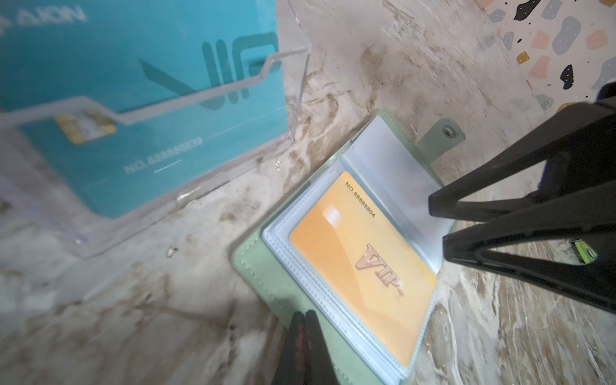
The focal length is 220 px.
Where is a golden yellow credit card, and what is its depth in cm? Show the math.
Position in the image: (345, 237)
Opposite edges: (316, 204), (422, 323)
Apparent size = sqrt((422 - 316)^2 + (323 - 204)^2) = 159 px
True size: about 8.6 cm
Distance = focal length * true size / apparent size = 220 * 8.6 / 159 = 11.9 cm
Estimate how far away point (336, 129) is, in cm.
15.1
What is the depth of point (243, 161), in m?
0.106
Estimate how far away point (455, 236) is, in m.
0.108
